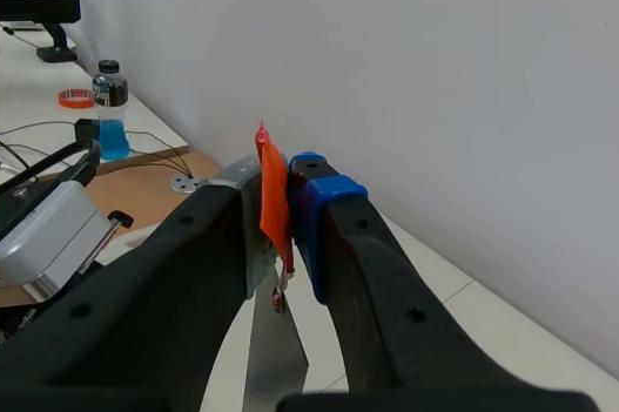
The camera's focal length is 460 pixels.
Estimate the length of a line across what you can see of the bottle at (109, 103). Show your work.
Actual size ≈ 22.6 cm
Opposite edges: (109, 60), (111, 160)
Size in the image = √((111 − 109)² + (160 − 60)²) = 100 px
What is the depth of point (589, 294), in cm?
55.2
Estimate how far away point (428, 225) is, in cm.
70.1
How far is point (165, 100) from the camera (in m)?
1.21
